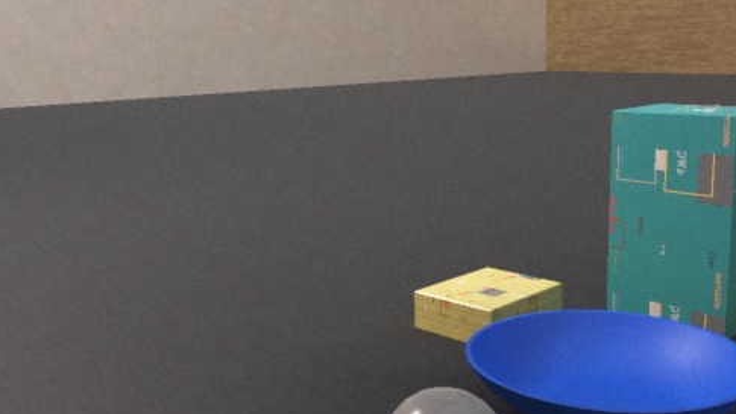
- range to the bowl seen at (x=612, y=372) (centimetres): 52.7
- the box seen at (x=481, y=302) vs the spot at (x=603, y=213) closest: box seen at (x=481, y=302)
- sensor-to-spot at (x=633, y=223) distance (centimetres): 62.7
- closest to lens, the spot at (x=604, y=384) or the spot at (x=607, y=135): spot at (x=604, y=384)
